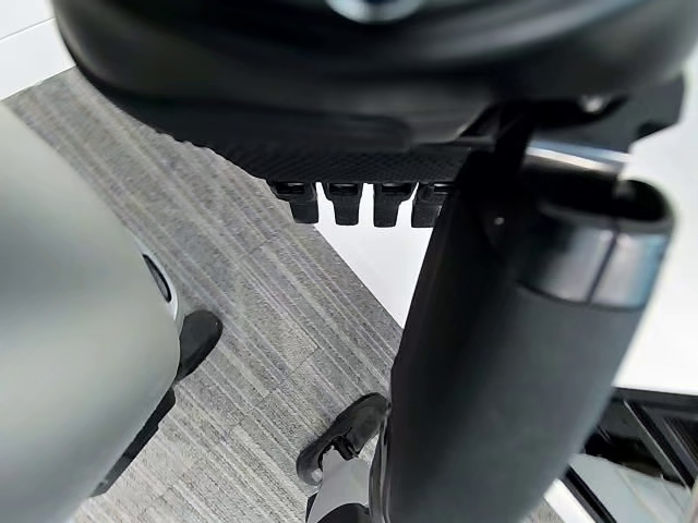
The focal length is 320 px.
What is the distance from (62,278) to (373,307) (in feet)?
1.69

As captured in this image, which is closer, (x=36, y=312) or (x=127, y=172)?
(x=36, y=312)

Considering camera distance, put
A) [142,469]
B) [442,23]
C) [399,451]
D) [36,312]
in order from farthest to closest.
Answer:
[142,469] > [36,312] > [399,451] > [442,23]

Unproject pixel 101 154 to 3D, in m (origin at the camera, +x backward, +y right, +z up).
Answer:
(-0.537, -0.435, 0.203)

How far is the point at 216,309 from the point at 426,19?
59.0 cm

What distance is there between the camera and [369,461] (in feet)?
1.94

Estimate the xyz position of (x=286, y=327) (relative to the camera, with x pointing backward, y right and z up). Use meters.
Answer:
(-0.587, -0.142, -0.091)

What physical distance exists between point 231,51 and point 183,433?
0.62 meters

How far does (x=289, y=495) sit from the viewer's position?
1.801ft

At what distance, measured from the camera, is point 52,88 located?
526 millimetres

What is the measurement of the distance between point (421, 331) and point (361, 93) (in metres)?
0.04

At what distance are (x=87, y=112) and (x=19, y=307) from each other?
0.59 metres

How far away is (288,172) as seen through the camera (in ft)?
0.25

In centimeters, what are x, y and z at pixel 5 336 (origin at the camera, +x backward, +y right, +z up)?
(-12.9, -14.6, -2.4)

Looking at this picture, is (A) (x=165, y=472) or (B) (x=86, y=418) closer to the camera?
(B) (x=86, y=418)

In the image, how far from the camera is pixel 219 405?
0.54 meters

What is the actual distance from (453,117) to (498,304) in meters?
0.03

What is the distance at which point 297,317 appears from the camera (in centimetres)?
59.6

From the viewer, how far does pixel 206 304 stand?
556 mm

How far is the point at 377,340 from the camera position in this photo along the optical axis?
25.00 inches

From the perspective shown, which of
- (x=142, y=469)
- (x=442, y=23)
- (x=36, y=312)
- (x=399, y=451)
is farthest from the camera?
(x=142, y=469)

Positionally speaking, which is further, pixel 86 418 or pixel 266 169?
pixel 86 418

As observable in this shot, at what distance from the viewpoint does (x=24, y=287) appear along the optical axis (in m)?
0.14
